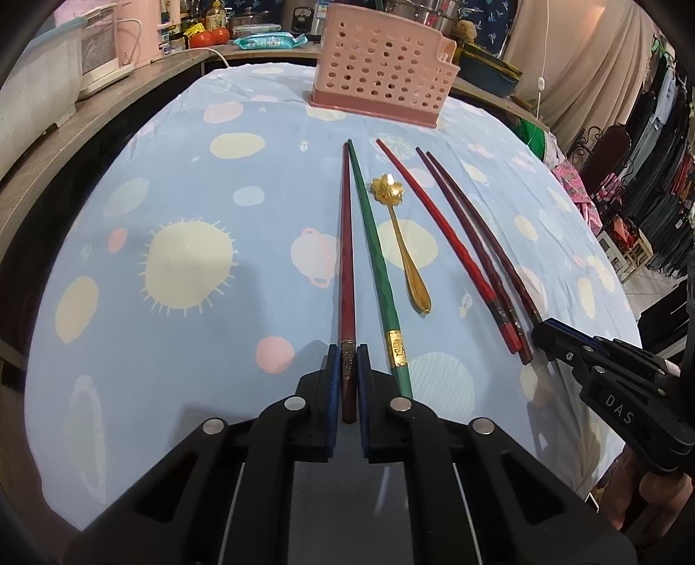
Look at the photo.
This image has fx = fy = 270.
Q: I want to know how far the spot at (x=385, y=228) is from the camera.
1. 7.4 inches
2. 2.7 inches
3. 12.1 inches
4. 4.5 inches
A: 1
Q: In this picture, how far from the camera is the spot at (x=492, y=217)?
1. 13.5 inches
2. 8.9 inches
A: 2
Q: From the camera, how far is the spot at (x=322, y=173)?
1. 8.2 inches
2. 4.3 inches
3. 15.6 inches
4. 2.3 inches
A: 1
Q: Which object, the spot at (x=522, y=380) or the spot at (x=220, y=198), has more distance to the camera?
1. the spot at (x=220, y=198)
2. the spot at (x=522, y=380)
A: 1
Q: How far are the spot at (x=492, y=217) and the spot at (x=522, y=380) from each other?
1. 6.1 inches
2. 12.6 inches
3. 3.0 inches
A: 1
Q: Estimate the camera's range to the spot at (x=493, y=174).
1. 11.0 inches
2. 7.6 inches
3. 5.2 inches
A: 1
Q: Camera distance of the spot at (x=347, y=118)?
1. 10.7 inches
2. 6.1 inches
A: 1
